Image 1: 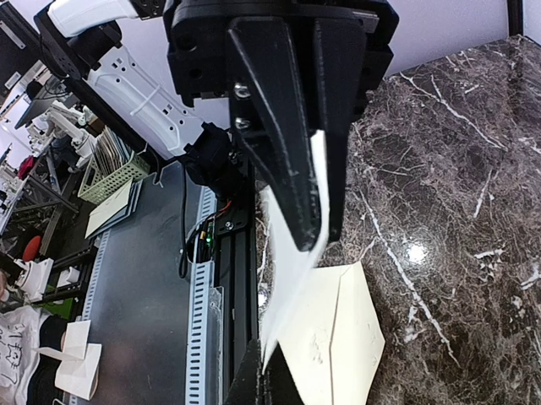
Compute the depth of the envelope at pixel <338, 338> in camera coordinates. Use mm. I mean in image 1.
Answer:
Roughly 312 mm.
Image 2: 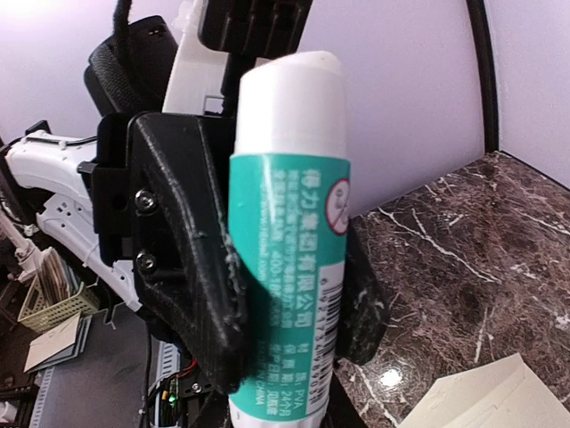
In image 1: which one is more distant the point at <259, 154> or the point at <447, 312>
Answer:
The point at <447, 312>.
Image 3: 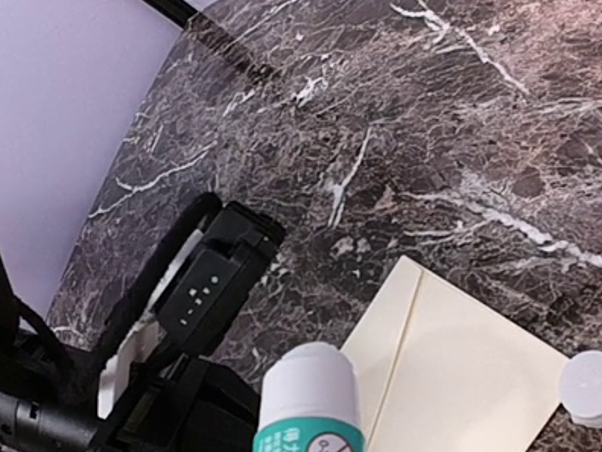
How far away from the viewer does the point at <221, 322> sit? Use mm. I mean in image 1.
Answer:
Roughly 403 mm.
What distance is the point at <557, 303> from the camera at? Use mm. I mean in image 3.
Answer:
Roughly 191 mm.
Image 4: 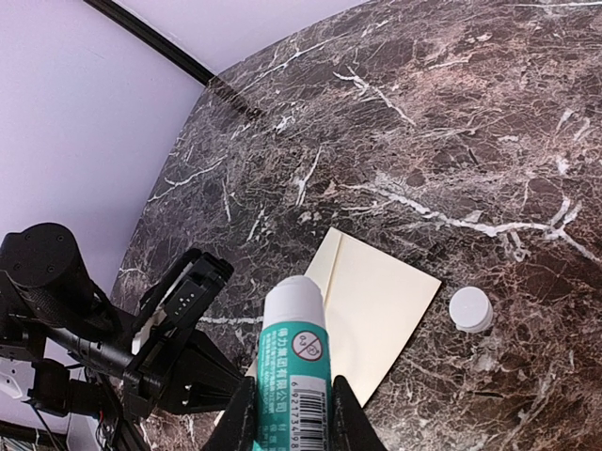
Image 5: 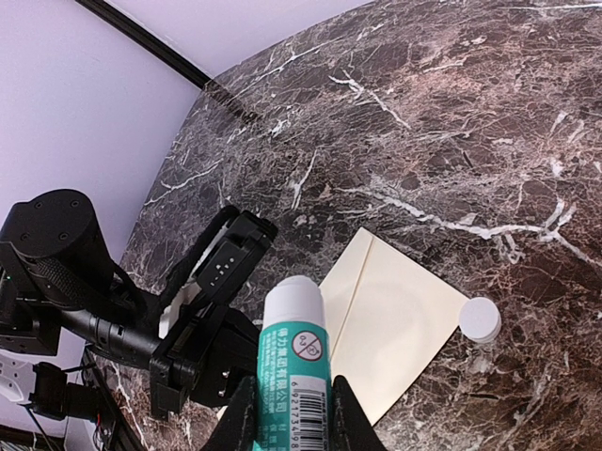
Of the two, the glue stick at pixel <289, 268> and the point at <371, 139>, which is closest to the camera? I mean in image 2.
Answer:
The glue stick at pixel <289, 268>.
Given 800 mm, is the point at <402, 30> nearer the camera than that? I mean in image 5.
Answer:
Yes.
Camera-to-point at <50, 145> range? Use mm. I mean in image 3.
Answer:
Roughly 676 mm.
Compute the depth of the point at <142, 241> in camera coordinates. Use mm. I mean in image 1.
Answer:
Roughly 619 mm.
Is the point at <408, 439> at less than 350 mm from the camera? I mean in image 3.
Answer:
Yes.
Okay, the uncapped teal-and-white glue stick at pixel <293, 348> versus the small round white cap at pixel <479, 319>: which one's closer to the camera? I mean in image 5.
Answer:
The uncapped teal-and-white glue stick.
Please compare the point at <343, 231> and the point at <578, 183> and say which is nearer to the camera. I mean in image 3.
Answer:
The point at <578, 183>.
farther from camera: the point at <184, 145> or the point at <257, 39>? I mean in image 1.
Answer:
The point at <184, 145>.
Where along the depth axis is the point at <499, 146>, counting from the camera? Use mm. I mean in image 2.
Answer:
Roughly 612 mm.
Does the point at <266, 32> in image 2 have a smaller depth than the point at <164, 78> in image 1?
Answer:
Yes.
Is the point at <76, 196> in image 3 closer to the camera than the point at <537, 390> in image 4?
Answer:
No.
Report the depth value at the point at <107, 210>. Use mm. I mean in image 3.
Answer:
Roughly 616 mm.
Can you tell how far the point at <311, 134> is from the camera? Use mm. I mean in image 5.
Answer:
Roughly 353 mm.
